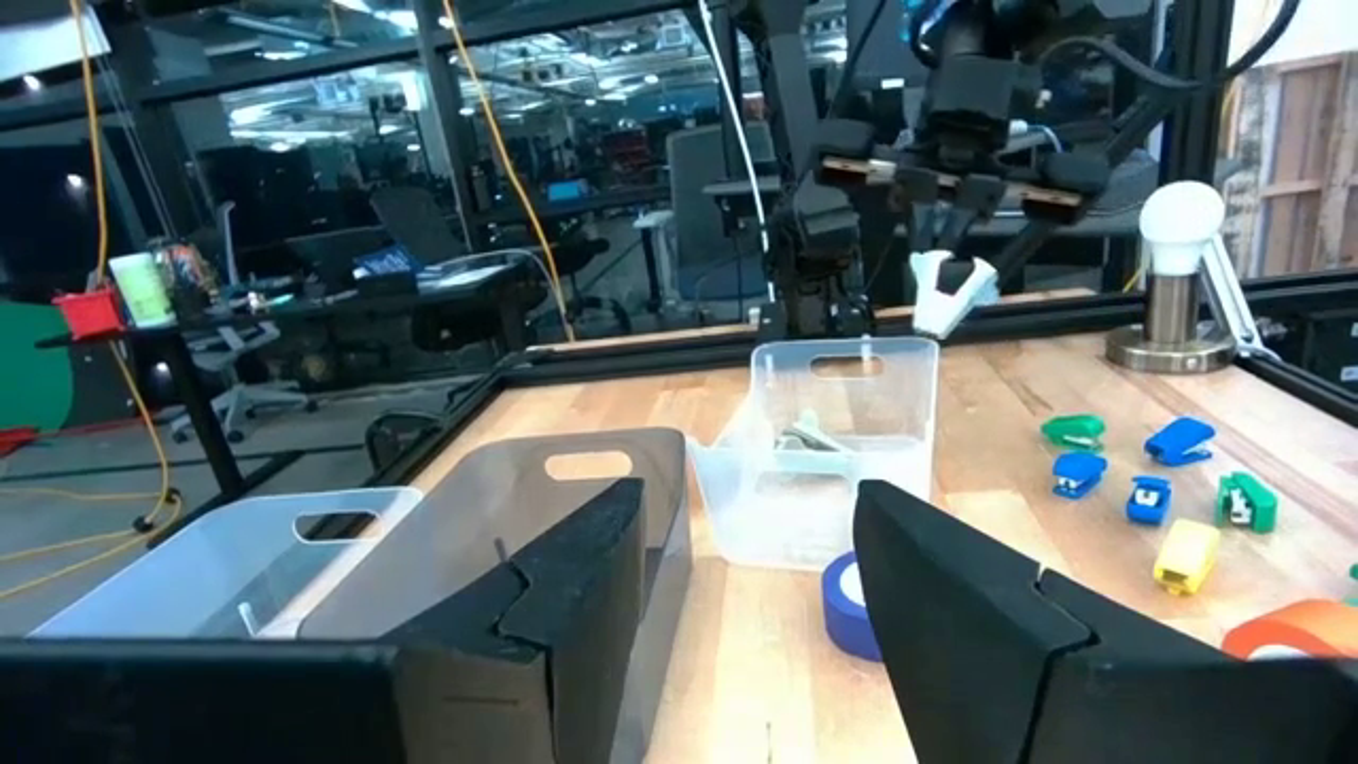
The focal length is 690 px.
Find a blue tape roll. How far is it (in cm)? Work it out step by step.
Position in the image: (841, 586)
Opposite edges: (833, 563), (856, 654)
Size in pixels = sqrt((856 - 833)^2 + (654 - 563)^2) = 94 px
Real size ≈ 5.0 cm
Depth = focal length * real size / size in pixels = 690 * 5.0 / 94 = 36.7 cm
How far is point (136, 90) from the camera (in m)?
3.392
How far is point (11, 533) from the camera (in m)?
2.924
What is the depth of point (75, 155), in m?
3.283
